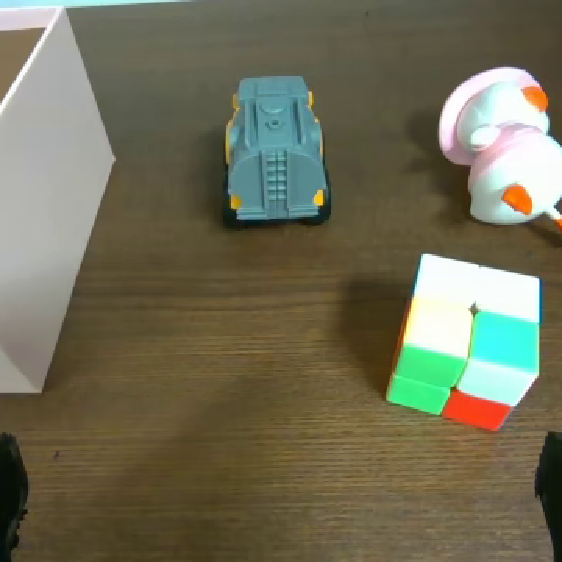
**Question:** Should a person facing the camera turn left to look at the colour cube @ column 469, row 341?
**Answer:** yes

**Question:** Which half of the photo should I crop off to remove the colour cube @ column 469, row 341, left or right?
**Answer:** right

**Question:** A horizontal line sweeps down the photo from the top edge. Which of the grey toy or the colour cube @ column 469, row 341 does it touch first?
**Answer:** the grey toy

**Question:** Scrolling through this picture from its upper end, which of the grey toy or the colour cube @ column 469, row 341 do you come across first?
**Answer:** the grey toy

